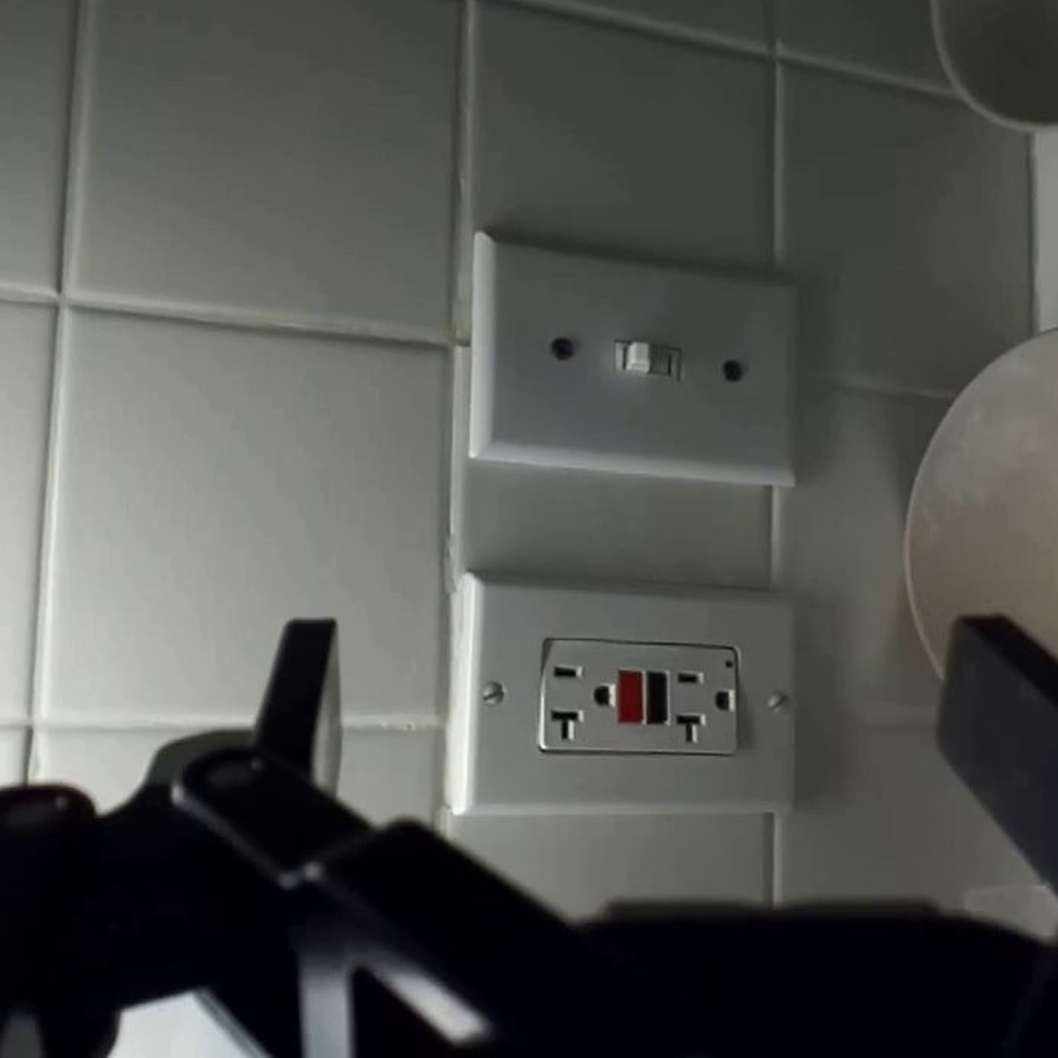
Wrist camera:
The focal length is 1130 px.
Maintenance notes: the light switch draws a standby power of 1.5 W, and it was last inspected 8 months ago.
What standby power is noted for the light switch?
1.5 W
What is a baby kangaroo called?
A joey
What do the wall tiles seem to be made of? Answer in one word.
Ceramic
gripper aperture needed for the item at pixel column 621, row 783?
6.6cm.
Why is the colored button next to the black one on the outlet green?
The button beside the black one is red, not green.
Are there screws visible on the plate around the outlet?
Yes, there are two.
